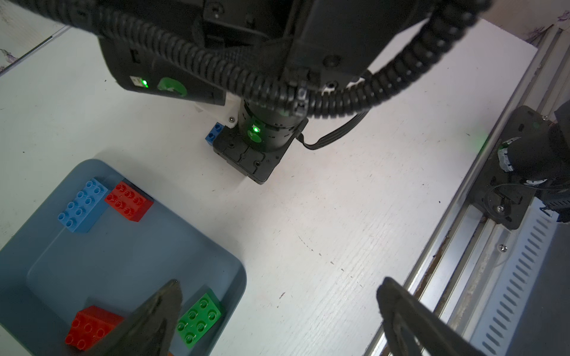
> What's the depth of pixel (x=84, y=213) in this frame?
Looks like 267 mm.
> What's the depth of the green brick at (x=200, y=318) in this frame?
Looks like 236 mm.
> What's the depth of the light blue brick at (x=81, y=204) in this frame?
Looks like 272 mm.
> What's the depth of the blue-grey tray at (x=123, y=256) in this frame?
Looks like 273 mm.
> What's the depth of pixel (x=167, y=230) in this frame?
Looks like 282 mm.
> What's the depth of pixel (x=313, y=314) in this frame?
Looks like 259 mm.
